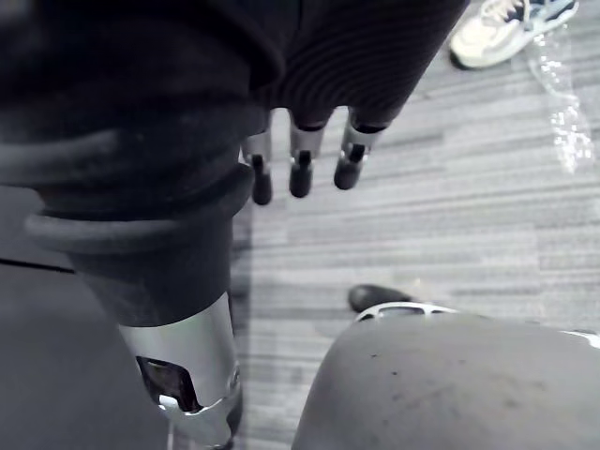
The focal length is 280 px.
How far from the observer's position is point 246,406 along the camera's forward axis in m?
0.604

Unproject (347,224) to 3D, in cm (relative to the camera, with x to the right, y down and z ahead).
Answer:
(11.6, -2.2, 59.8)

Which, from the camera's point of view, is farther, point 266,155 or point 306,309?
point 306,309

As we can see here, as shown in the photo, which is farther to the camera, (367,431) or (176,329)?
(367,431)

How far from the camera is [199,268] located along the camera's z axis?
2.39 inches

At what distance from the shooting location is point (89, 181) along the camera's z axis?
0.043m

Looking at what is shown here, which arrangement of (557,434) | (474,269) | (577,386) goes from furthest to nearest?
(474,269) → (577,386) → (557,434)

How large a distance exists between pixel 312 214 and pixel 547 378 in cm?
53.0

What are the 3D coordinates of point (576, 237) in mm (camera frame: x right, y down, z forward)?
(482, 5, 476)

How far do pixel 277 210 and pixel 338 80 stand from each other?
23.05 inches

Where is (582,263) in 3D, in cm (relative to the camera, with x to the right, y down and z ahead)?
(48.5, 4.9, 46.7)

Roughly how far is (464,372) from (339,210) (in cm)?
50.8

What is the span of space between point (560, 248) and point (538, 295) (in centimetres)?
8.9

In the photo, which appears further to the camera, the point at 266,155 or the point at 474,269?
the point at 474,269

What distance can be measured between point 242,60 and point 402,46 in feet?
0.133

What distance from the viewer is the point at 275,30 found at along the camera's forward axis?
47mm

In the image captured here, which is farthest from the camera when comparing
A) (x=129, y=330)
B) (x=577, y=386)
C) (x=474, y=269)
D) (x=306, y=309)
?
(x=306, y=309)

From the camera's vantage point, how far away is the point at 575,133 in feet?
1.658

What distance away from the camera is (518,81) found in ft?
1.806

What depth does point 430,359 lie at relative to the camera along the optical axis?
0.122 meters

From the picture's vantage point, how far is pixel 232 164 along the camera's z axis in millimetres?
61

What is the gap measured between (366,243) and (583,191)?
0.379 metres

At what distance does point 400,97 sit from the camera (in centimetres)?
9.0
